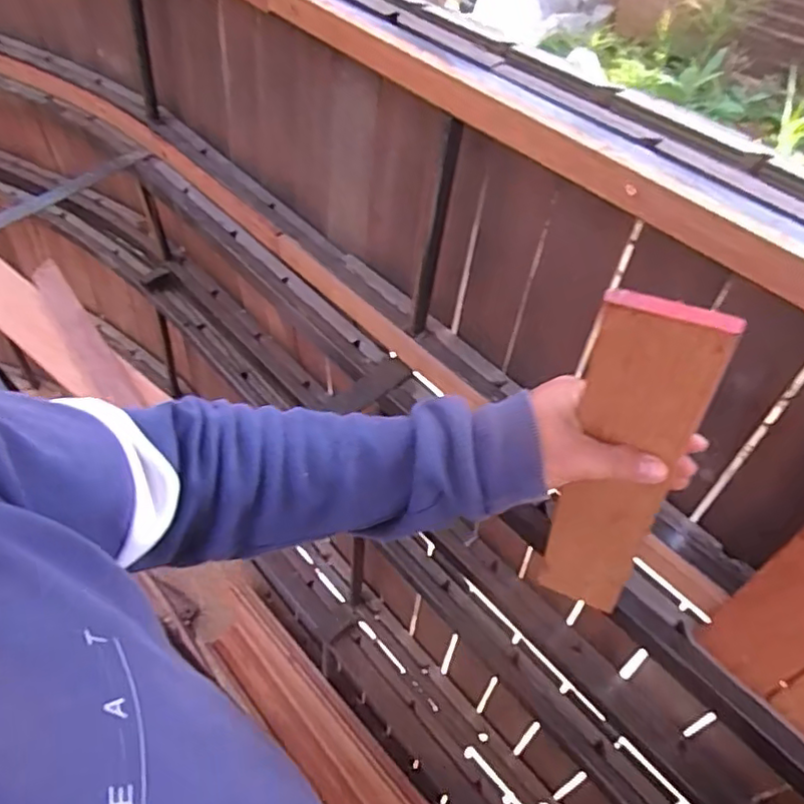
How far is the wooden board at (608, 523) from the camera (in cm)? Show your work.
Edges: (677, 300), (549, 589)
Actual size: about 21.8 cm
Size in pixels = sqrt((677 - 549)^2 + (589 - 300)^2) = 316 px
Focal length: about 630 px
Distance from the camera = focal length * actual size / size in pixels = 630 * 21.8 / 316 = 43.5 cm
